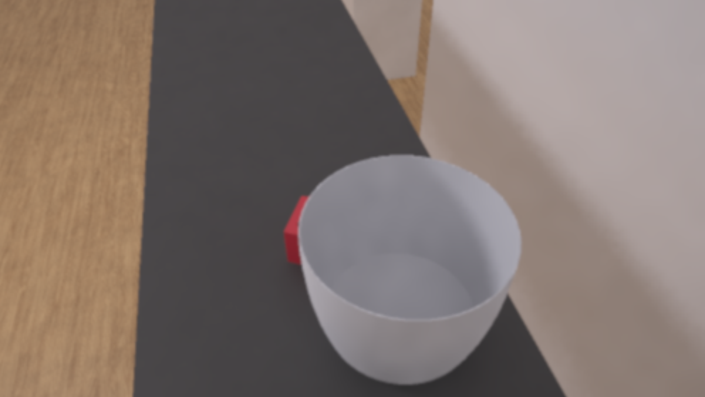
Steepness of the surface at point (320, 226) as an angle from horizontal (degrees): 85
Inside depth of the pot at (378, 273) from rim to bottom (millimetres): 168
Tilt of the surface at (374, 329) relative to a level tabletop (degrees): 88
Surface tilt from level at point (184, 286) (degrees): 0
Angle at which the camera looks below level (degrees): 44
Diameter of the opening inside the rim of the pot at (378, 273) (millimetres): 243
